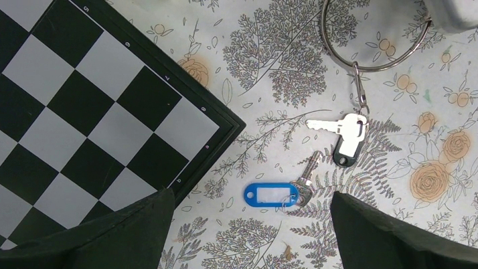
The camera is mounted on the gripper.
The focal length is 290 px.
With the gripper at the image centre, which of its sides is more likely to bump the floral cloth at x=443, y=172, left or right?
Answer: right
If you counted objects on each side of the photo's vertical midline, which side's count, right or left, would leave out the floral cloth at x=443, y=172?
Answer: left
